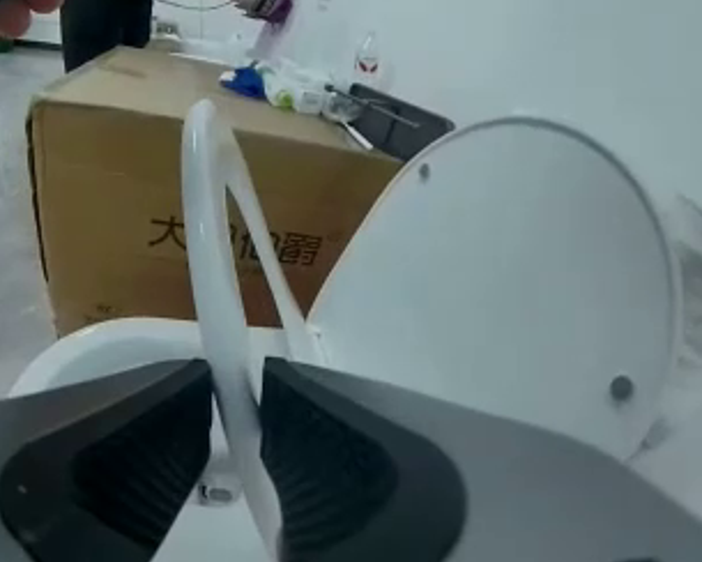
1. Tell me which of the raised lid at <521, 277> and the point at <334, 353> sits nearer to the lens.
The raised lid at <521, 277>
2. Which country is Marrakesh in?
Morocco
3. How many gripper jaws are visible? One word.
Two
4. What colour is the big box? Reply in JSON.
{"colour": "brown"}
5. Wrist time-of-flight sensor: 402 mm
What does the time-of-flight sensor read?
402 mm
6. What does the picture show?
A gripper holds the raised seat of a white toilet with its lid up, next to a large cardboard box with clutter on top.
